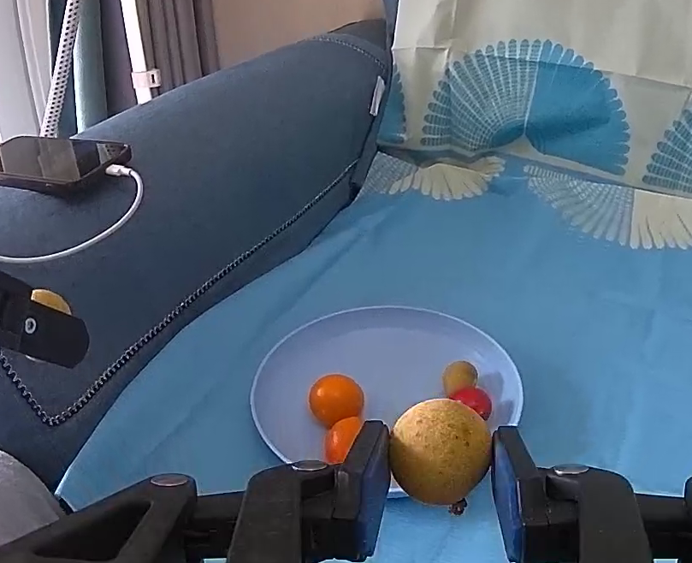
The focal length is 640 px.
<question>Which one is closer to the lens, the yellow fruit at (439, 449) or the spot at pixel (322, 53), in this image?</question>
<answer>the yellow fruit at (439, 449)</answer>
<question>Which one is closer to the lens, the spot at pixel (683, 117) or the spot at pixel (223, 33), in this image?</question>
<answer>the spot at pixel (683, 117)</answer>
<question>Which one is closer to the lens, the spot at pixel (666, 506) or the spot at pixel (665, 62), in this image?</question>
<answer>the spot at pixel (666, 506)</answer>
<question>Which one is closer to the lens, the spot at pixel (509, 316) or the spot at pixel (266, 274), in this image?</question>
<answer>the spot at pixel (509, 316)</answer>
